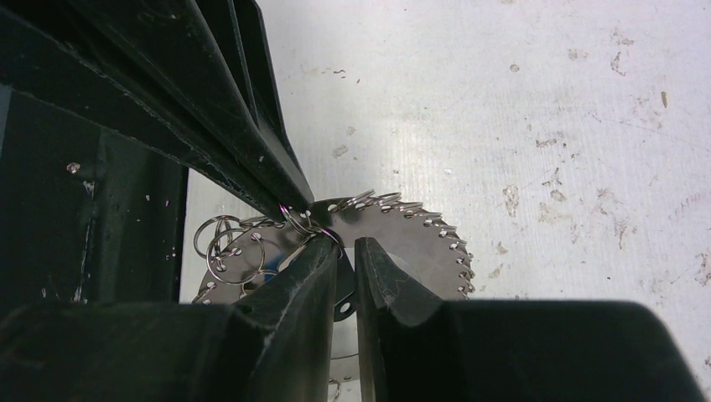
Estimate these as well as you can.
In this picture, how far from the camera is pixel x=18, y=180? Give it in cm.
25.7

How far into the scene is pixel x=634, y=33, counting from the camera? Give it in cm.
27.4

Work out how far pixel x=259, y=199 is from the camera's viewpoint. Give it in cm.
11.9

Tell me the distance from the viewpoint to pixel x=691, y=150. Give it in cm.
25.5

